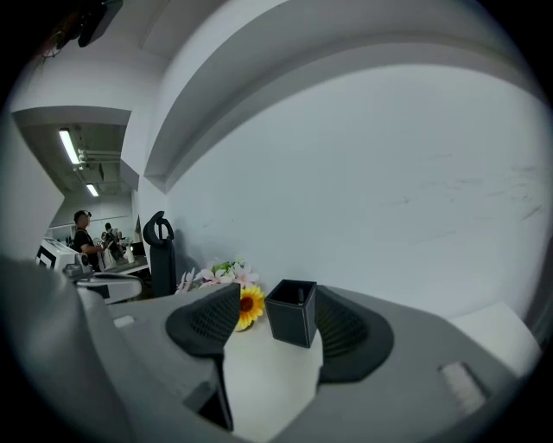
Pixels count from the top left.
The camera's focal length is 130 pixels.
Input: Could you check which is nearer to the camera, the pen holder at pixel (291, 315) or the point at (340, 264)?
Output: The pen holder at pixel (291, 315).
Input: Could you estimate how far the point at (283, 107) is from the camera?
Output: Roughly 26.5 centimetres.
Input: How far from the point at (340, 264) is the point at (359, 205)?
Output: Roughly 12.3 centimetres.
Input: Give the depth of the point at (212, 227) relative to the camera.
Output: Roughly 46.6 centimetres.
